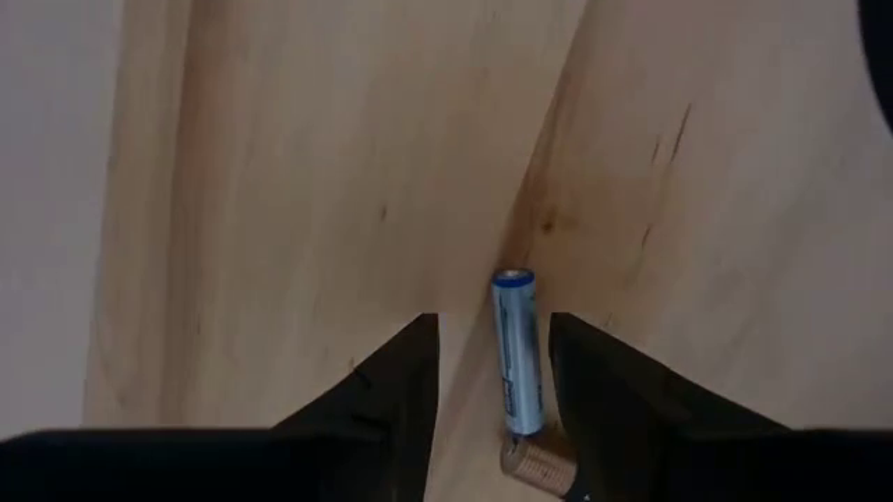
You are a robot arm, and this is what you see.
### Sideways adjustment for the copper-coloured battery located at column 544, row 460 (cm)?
right by 1.5 cm

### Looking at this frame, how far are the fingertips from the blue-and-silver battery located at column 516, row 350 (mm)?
7 mm

